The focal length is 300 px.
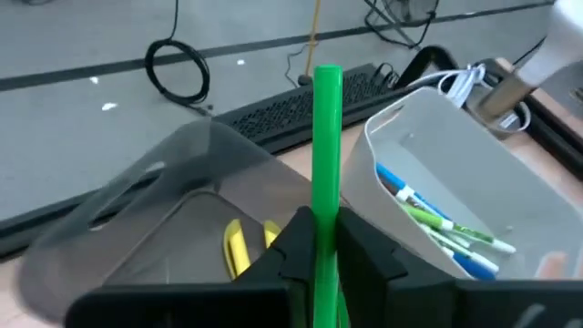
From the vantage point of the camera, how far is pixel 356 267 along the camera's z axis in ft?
0.247

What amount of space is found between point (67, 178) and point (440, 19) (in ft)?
8.979

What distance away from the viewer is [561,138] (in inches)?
19.16

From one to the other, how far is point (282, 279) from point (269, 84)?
144.0cm

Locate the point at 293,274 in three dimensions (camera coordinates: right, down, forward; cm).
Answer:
(0.0, 2.2, 6.1)

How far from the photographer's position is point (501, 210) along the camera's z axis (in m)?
0.322

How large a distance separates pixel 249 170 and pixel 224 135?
3.9 centimetres

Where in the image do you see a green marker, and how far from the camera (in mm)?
(325, 145), 93 mm

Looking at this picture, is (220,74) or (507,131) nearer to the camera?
(507,131)

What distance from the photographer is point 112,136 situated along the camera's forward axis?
105.7 centimetres

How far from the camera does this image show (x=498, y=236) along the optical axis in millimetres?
329

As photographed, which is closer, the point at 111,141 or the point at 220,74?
the point at 111,141

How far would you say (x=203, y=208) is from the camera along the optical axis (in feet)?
0.831

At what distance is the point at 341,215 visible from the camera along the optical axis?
0.097m

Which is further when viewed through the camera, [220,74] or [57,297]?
[220,74]

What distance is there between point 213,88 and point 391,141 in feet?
3.643

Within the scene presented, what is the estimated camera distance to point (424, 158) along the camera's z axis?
0.363 m

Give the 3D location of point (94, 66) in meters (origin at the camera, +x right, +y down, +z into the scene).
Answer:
(-0.801, -0.405, 1.171)
